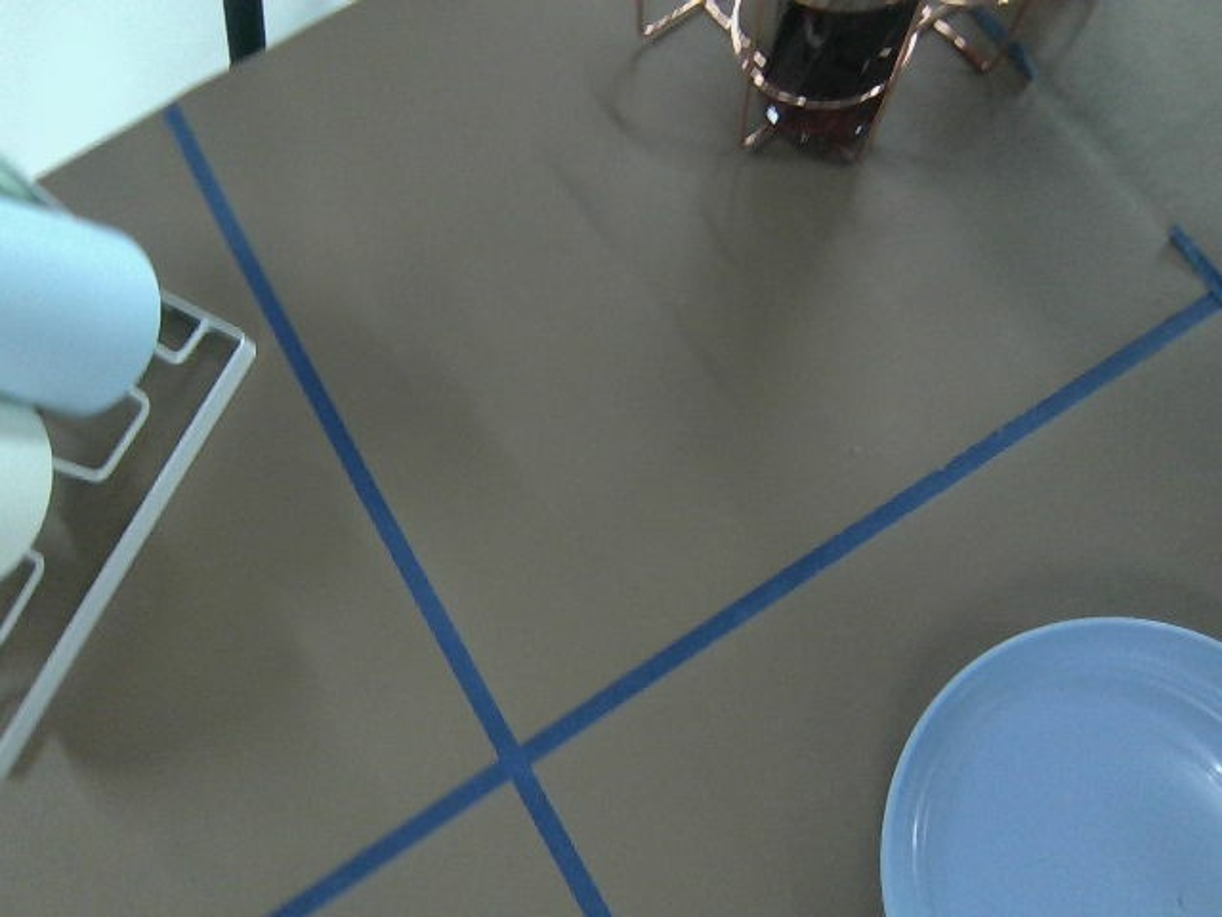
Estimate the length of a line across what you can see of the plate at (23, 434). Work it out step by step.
True size: about 5.5 cm
Edge pixels: (26, 407), (26, 549)
Size in the image = 549 - 407 = 142 px
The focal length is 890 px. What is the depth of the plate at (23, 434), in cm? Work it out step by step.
Distance from the camera = focal length * true size / size in the image = 890 * 5.5 / 142 = 34.5 cm
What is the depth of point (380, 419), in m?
0.436
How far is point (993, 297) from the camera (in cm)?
43.2
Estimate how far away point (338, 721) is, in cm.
39.8
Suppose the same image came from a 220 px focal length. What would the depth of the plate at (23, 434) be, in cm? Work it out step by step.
Distance from the camera = focal length * true size / size in the image = 220 * 5.5 / 142 = 8.5 cm
